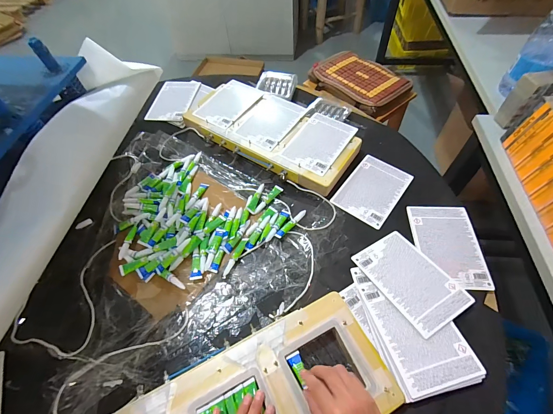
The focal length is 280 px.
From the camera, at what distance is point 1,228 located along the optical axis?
0.388 metres

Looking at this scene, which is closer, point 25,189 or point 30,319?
point 25,189

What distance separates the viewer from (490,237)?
3.999 ft

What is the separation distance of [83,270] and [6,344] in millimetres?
148

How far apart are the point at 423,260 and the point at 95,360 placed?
57.6cm

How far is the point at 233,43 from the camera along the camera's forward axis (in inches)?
86.54

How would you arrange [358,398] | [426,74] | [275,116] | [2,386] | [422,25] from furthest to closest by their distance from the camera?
[426,74] > [422,25] > [275,116] > [2,386] > [358,398]

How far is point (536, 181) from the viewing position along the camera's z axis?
55.5cm

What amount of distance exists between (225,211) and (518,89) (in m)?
0.708

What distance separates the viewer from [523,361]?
100.3 cm

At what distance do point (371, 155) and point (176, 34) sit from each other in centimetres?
211.8

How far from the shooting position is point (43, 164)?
42.4cm

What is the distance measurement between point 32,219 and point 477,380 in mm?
672

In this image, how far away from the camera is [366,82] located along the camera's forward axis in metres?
1.054

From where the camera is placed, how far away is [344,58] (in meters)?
1.166

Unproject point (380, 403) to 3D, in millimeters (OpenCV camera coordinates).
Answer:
(138, 261, 371)

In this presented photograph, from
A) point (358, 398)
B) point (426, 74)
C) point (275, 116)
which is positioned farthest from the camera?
point (426, 74)

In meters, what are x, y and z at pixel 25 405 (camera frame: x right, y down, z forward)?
(-0.376, 0.297, 0.417)

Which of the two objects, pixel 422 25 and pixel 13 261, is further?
pixel 422 25

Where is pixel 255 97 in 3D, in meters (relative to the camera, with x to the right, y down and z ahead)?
(-0.055, -0.290, 0.741)

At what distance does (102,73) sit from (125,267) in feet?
1.244

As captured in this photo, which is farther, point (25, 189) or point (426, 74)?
point (426, 74)

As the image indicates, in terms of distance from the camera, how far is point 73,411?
0.409m
